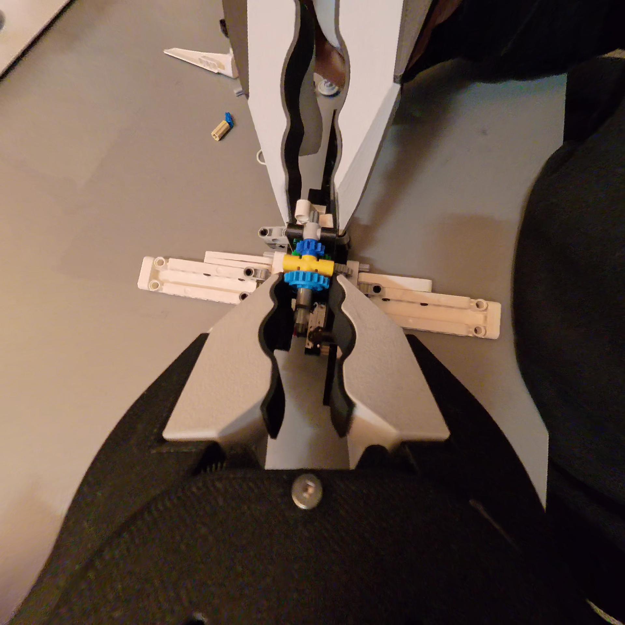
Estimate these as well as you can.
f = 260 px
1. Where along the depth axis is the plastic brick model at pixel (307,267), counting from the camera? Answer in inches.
4.9in
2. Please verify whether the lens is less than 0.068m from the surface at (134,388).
no
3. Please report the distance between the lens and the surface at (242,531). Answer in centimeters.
4.5cm
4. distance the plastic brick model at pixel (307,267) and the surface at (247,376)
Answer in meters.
0.063m
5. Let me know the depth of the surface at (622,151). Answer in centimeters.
12.1cm
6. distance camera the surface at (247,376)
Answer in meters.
0.079m
